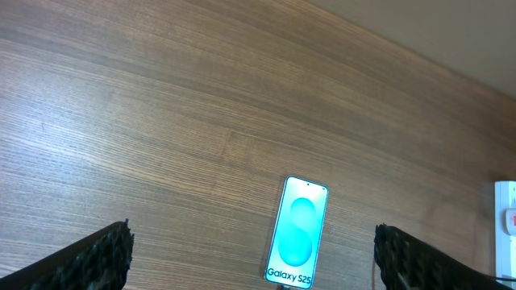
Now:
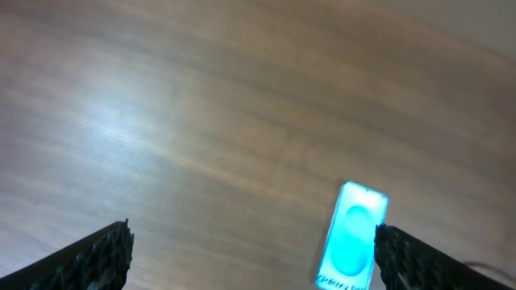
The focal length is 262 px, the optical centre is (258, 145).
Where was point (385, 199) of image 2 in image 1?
[325, 190]
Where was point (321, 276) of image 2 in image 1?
[270, 270]
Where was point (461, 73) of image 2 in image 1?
[389, 68]
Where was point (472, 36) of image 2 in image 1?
[396, 34]
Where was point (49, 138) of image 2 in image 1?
out of view
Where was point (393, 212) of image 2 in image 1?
[333, 201]
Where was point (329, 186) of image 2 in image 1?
[273, 183]
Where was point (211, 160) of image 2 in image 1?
[151, 166]
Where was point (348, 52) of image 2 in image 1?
[286, 50]
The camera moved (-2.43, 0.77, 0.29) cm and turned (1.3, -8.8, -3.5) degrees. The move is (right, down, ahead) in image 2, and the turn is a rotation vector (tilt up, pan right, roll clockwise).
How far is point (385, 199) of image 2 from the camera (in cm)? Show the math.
In image 1: (325, 190)
Lens distortion: small
Without the rotation = (325, 190) rotated by (-1.3, 8.8, 3.5) degrees = (367, 204)
Shift in x = 367 - 385 = -18 px
Pixels from centre = 367 - 258 = 109 px
Depth = (focal length * move right - pixels from centre * move ahead) / shift = (262 * (-2.43) - 109 * 0.29) / (-18) = (-636.66 - 31.61) / (-18) = -668.27 / (-18) = 37.1 cm
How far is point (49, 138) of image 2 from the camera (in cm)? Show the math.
In image 1: out of view, so can't triangulate
Depth by eye: about 33.3 cm
